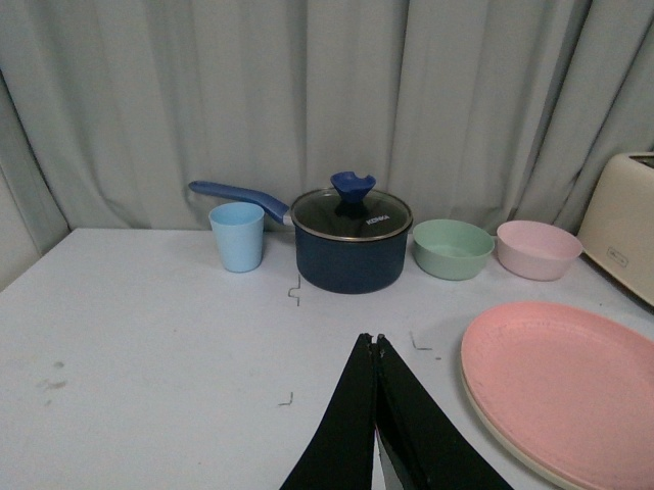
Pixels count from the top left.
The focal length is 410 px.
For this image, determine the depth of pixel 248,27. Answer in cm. About 50.6 centimeters.
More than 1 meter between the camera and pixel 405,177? No.
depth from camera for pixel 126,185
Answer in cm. About 64.0 centimeters.
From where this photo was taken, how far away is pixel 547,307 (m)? About 0.489 meters.
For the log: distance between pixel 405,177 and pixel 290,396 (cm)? About 37.0 centimeters.
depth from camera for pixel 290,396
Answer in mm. About 408 millimeters.
